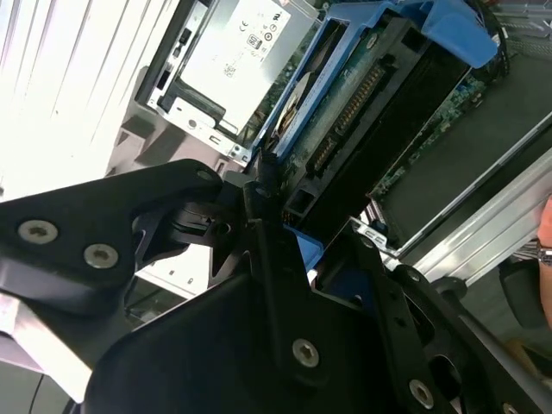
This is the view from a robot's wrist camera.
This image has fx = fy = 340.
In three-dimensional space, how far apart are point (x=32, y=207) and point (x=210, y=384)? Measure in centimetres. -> 5
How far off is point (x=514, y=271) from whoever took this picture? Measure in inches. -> 28
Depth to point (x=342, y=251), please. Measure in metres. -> 0.13
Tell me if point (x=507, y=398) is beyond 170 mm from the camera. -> No.
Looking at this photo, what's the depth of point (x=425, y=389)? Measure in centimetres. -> 7
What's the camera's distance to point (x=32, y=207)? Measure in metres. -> 0.07
